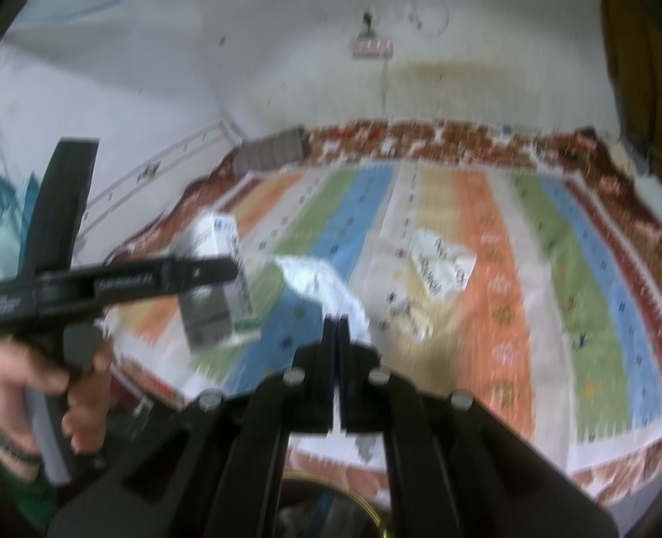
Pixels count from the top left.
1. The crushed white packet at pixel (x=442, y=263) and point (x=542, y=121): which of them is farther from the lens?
point (x=542, y=121)
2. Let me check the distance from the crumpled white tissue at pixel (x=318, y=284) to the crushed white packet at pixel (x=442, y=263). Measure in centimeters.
32.3cm
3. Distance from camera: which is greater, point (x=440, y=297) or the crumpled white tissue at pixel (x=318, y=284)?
point (x=440, y=297)
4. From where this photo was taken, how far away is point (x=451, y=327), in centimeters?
37.1cm
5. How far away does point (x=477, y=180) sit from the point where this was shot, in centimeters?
69.0cm
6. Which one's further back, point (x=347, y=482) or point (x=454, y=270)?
point (x=454, y=270)
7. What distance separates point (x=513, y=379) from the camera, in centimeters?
27.5cm
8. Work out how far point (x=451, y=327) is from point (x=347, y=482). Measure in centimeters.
26.8cm
